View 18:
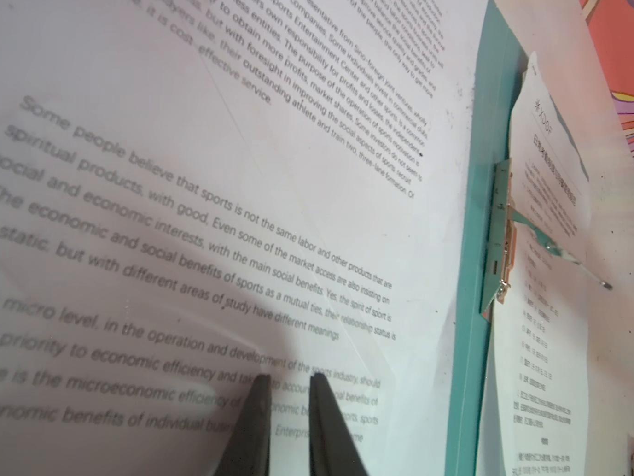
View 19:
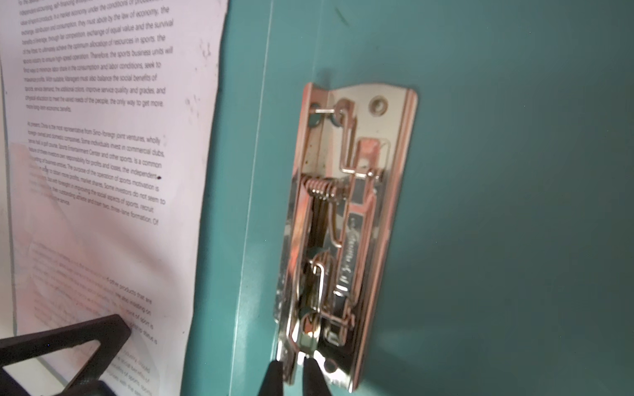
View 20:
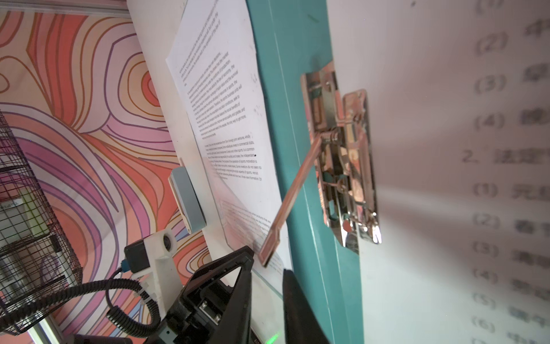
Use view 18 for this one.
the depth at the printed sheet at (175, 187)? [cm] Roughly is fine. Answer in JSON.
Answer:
{"result_cm": 8}
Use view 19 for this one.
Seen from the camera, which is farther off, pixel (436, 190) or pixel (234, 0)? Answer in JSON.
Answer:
{"result": "pixel (234, 0)"}
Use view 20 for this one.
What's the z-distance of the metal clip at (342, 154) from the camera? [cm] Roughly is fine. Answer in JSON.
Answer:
{"result_cm": 9}
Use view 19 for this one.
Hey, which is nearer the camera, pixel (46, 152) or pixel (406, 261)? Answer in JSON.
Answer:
{"result": "pixel (406, 261)"}
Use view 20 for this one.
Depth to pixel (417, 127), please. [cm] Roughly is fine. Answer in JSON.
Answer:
{"result_cm": 7}
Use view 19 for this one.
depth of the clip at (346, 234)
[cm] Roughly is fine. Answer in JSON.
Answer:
{"result_cm": 10}
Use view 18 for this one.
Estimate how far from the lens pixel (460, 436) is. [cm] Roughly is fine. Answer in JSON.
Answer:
{"result_cm": 18}
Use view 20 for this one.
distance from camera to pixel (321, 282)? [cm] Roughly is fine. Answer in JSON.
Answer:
{"result_cm": 15}
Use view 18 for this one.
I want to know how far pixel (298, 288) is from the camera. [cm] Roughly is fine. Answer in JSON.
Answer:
{"result_cm": 11}
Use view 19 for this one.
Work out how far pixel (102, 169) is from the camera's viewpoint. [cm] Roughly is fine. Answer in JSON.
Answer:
{"result_cm": 15}
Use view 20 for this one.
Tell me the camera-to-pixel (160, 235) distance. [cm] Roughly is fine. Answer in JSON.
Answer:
{"result_cm": 23}
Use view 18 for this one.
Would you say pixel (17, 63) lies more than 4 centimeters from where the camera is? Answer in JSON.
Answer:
{"result": true}
